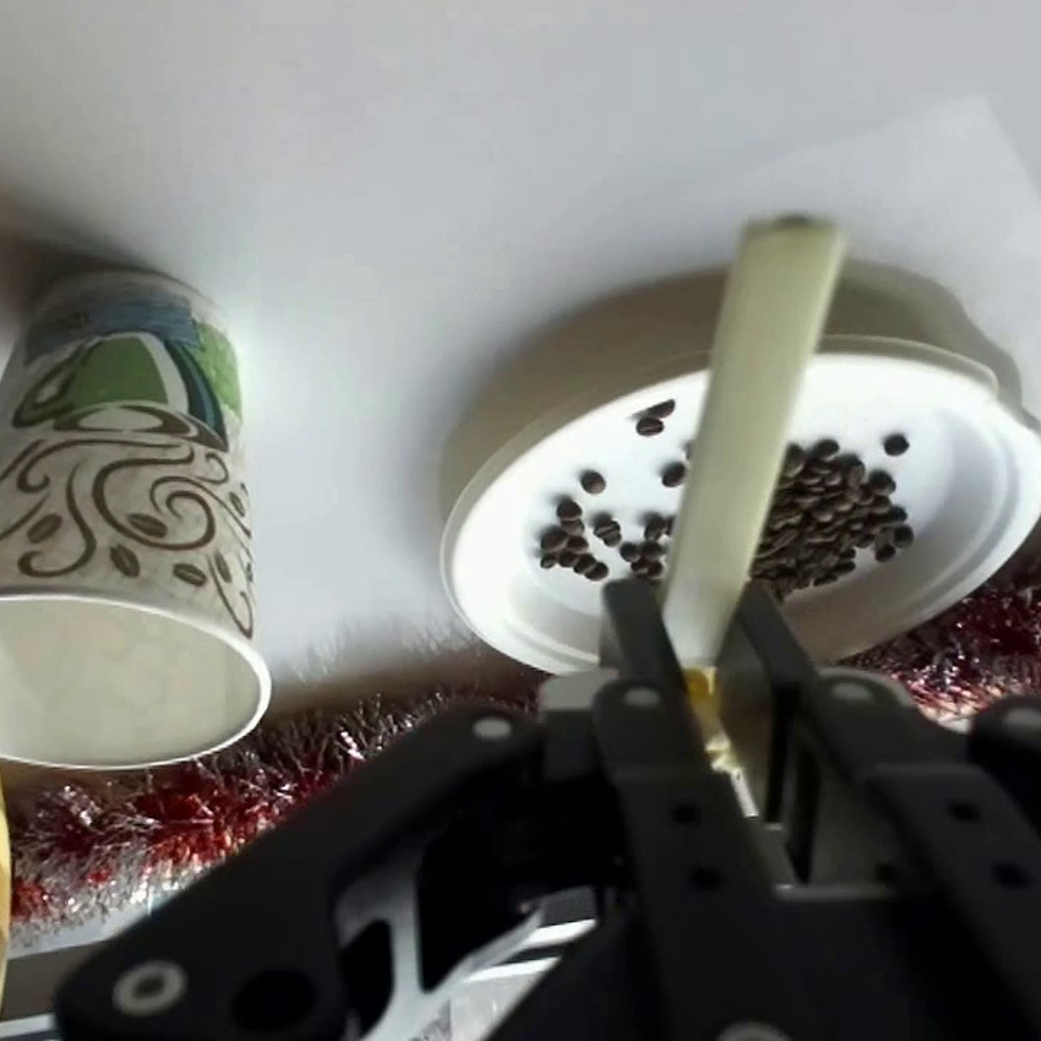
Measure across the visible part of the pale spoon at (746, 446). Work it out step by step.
Real size: about 1.2 cm
Edge pixels: (696, 432), (782, 457)
Apparent size = sqrt((782 - 696)^2 + (457 - 432)^2) = 90 px
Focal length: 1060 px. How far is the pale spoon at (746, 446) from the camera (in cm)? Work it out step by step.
Distance = focal length * real size / apparent size = 1060 * 1.2 / 90 = 14.1 cm
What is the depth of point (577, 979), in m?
0.086
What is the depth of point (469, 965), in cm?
11.6
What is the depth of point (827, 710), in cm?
12.5
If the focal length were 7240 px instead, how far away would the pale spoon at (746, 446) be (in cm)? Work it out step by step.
Distance = focal length * real size / apparent size = 7240 * 1.2 / 90 = 96.5 cm
